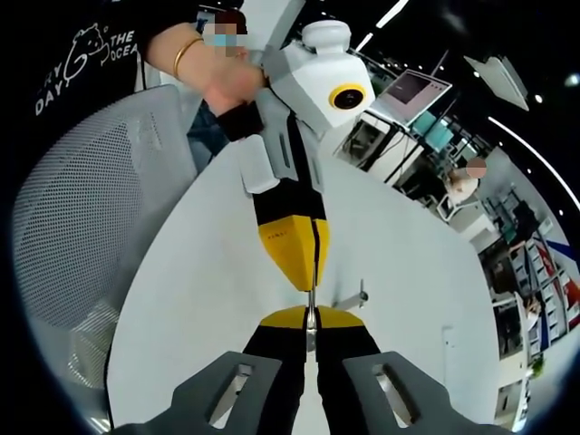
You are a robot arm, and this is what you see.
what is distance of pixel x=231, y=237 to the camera The depth is 9.9 in.
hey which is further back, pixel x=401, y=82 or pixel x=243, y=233 Pixel x=401, y=82 is further.
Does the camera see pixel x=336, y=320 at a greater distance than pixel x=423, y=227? No.
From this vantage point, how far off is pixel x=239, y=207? Its depth is about 11.3 in.
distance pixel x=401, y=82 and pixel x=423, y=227 roughly 24.8 in
